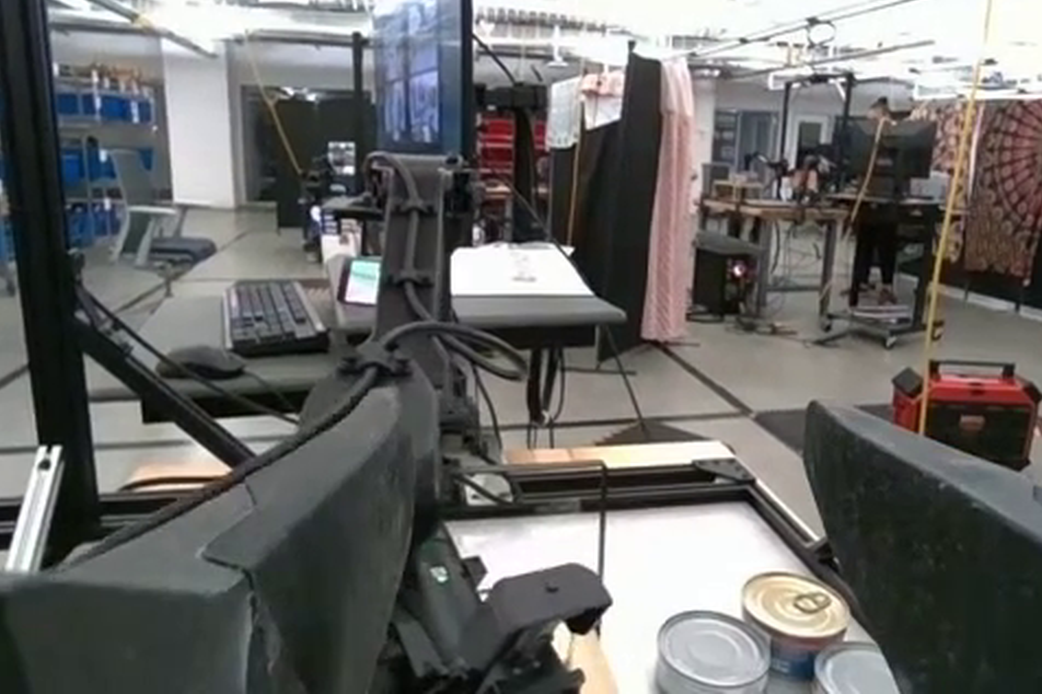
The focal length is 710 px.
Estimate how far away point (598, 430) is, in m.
3.18
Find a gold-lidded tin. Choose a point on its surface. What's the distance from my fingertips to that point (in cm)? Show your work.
Where the fingertips would meet: at (619, 424), depth ≈ 10.9 cm
Gold-lidded tin: at (793, 607), depth ≈ 58.4 cm
Ahead = object depth - fingertip depth = 58.4 - 10.9 = 47.5 cm
Right of the fingertips ≈ 19.0 cm
Down from the fingertips ≈ 23.3 cm
Distance = sqrt(ahead^2 + right^2 + down^2) = sqrt(47.5^2 + 19.0^2 + 23.3^2) = 56.2 cm
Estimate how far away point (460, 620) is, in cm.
31.2
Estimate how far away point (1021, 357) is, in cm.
446.4
